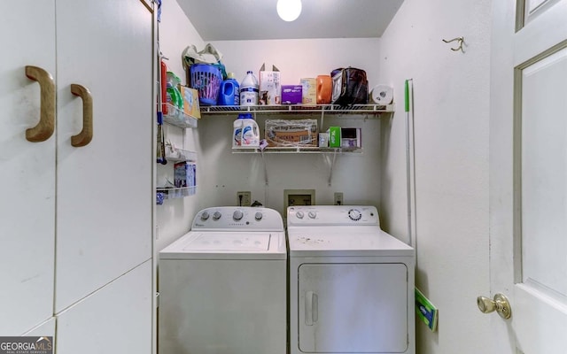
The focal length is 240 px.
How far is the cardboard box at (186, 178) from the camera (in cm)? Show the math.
Edge pixels: (184, 161), (184, 195)
Real span ≈ 23.6 cm
Span in pixels = 195 - 161 = 34 px
Distance = focal length * real span / span in pixels = 240 * 23.6 / 34 = 166.6 cm
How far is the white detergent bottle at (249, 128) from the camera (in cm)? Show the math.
Edge pixels: (250, 113), (249, 147)
Real span ≈ 25.6 cm
Span in pixels = sqrt((250 - 249)^2 + (147 - 113)^2) = 34 px
Distance = focal length * real span / span in pixels = 240 * 25.6 / 34 = 180.7 cm
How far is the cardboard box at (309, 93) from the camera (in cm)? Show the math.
Edge pixels: (308, 77), (309, 105)
Real span ≈ 22.4 cm
Span in pixels = sqrt((309 - 308)^2 + (105 - 77)^2) = 28 px
Distance = focal length * real span / span in pixels = 240 * 22.4 / 28 = 192.0 cm
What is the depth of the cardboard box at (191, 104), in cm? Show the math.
Edge pixels: (188, 87), (192, 117)
Real span ≈ 20.8 cm
Span in pixels = sqrt((192 - 188)^2 + (117 - 87)^2) = 30 px
Distance = focal length * real span / span in pixels = 240 * 20.8 / 30 = 166.4 cm
